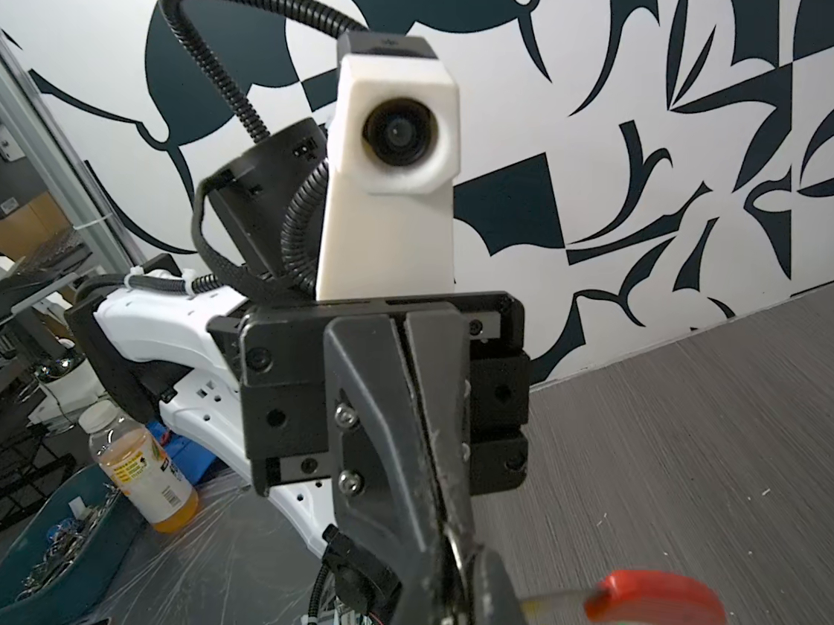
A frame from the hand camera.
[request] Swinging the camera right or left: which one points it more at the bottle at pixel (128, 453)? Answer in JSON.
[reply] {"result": "left"}
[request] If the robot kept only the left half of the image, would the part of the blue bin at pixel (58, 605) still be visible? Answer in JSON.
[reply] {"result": "yes"}
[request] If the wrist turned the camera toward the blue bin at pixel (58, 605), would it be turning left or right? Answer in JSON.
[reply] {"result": "left"}
